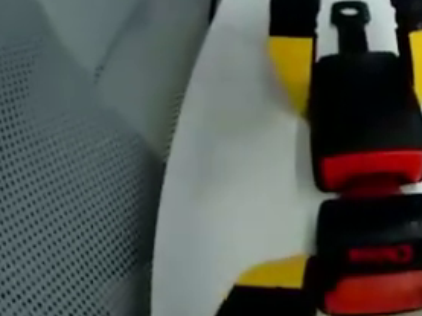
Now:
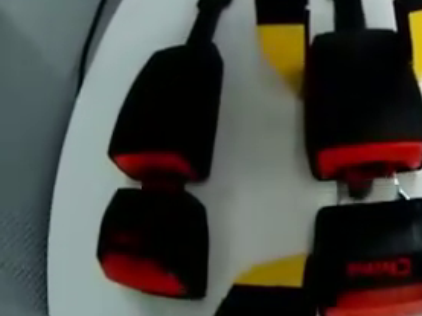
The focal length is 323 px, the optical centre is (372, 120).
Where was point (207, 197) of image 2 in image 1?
hidden
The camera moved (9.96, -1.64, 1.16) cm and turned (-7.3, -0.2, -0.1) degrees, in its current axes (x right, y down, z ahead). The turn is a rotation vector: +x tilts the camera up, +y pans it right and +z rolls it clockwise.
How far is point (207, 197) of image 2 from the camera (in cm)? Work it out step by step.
Same point in image 1: hidden, so can't triangulate
Depth by eye ≈ 13.9 cm
